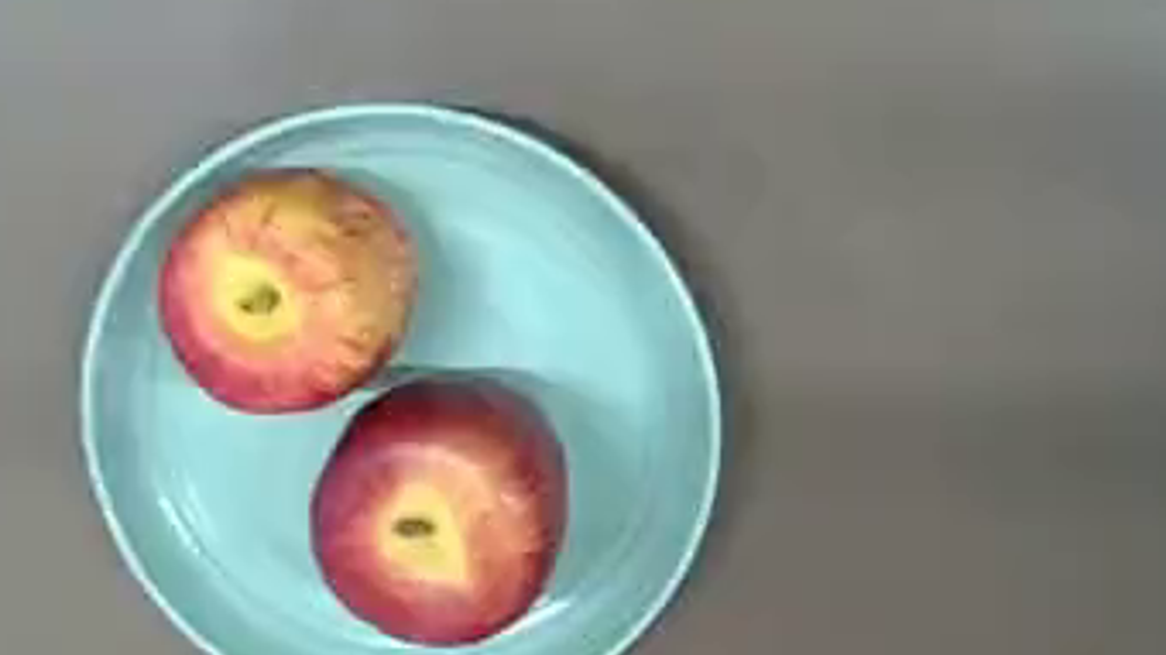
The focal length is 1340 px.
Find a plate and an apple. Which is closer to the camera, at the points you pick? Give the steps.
Plate: pixel (550, 293), depth: about 41.2 cm
Apple: pixel (444, 488), depth: about 36.8 cm
Depths: 36.8 < 41.2
Closer to the camera: apple
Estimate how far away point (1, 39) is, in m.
0.42
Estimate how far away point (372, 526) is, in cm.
37.2
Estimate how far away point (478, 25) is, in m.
0.40
